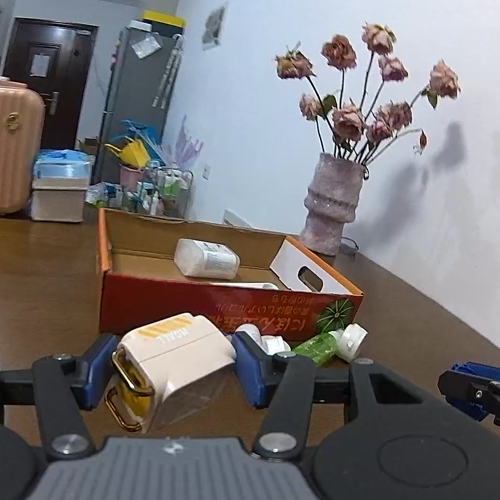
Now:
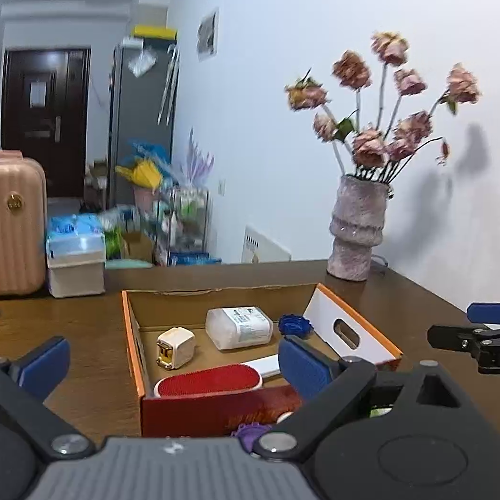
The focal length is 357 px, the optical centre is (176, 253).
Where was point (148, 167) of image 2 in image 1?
[137, 147]
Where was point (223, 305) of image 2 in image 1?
[194, 237]
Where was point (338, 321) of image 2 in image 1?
[303, 269]
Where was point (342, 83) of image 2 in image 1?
[330, 62]
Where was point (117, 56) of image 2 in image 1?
[123, 36]
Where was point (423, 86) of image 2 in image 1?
[405, 73]
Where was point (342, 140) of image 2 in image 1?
[324, 117]
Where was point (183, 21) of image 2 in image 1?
[193, 12]
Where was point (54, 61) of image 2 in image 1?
[61, 36]
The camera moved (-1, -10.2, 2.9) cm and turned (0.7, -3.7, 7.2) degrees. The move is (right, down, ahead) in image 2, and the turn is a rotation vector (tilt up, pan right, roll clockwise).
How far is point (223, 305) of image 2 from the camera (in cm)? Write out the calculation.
Same point in image 1: (194, 237)
Lens distortion: small
Corrected for the turn = (194, 237) rotated by (-0.7, 3.7, -7.2) degrees = (215, 238)
Shift in y = 238 - 305 = -67 px
Pixels from centre = 238 - 253 = -15 px
Depth = (focal length * move down - pixels from centre * move ahead) / shift = (357 * (-10.2) - (-15) * 2.9) / (-67) = (-3641.4 - (-43.5)) / (-67) = -3597.9 / (-67) = 53.7 cm
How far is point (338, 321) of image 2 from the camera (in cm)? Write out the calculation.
Same point in image 1: (303, 269)
Lens distortion: too large to triangulate
Estimated depth: about 50.7 cm
